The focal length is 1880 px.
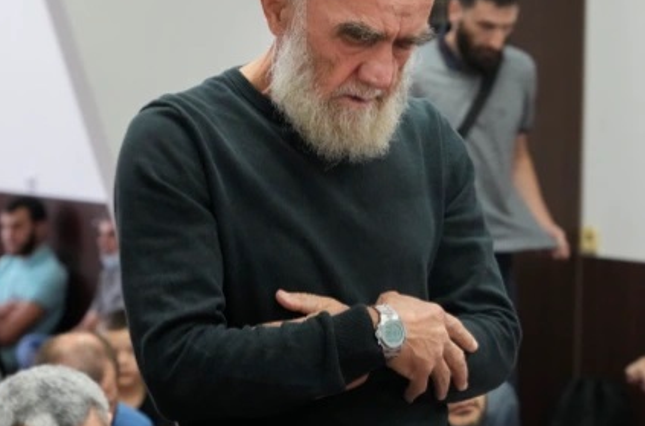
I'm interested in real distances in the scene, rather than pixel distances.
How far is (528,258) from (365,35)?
463 centimetres

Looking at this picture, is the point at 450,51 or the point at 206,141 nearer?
the point at 206,141

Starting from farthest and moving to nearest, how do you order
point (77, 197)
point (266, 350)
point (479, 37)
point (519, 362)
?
point (77, 197)
point (519, 362)
point (479, 37)
point (266, 350)

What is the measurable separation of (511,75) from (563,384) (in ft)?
4.93

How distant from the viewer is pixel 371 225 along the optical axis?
2.02 m

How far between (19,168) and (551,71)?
10.3 ft

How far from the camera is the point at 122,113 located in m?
5.40

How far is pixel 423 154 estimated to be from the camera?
211 centimetres

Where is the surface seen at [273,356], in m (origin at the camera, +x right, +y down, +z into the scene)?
(-0.05, 0.14, 1.88)

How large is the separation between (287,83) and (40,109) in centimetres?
666

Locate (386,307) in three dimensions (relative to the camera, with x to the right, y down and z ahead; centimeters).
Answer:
(7, 10, 194)

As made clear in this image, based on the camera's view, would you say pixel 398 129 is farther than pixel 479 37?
No

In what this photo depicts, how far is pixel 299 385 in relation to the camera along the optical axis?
6.17 ft

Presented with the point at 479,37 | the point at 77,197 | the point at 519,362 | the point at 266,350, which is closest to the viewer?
the point at 266,350

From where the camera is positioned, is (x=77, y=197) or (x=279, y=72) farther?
(x=77, y=197)

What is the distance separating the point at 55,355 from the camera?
184 inches

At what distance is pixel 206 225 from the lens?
1.95 m

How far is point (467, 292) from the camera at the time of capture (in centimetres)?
212

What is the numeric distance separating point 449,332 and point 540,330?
4.63 metres

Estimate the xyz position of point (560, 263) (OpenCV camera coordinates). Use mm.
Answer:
(825, 174, 6543)

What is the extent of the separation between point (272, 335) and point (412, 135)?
13.5 inches

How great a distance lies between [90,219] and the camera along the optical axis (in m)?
8.13

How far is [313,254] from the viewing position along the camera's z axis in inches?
78.3
